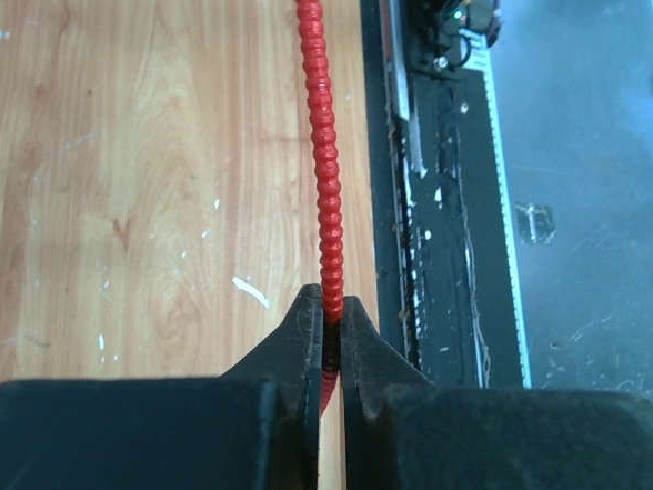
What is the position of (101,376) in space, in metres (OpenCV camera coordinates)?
(-0.144, 0.084, 0.309)

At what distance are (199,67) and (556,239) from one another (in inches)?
15.91

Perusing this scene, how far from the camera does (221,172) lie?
0.374 metres

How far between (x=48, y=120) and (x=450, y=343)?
364mm

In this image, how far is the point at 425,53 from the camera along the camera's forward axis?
48.9 centimetres

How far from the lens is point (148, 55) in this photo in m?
0.368

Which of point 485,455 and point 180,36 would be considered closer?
point 485,455

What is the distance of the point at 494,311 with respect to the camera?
459mm

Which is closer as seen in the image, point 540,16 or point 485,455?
point 485,455

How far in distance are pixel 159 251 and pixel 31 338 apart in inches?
3.70

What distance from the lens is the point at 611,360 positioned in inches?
20.42

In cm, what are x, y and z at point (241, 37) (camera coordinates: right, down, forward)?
(-7.2, -17.7, 40.7)

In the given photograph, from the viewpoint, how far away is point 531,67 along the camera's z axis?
22.44 inches

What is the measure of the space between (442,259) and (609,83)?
1.316 feet

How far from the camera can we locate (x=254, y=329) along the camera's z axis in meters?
0.359

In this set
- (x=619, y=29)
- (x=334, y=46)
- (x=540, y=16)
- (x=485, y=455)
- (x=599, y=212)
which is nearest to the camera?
(x=485, y=455)

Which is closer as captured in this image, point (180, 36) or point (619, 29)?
point (180, 36)

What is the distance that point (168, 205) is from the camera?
1.151 ft

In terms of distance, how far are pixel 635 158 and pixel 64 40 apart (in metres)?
0.660

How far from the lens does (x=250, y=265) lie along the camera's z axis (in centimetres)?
36.8

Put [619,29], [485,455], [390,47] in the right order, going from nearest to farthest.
[485,455] < [390,47] < [619,29]

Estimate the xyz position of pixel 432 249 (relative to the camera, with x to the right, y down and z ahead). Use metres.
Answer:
(0.100, 0.004, 0.448)

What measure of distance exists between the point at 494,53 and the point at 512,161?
133mm
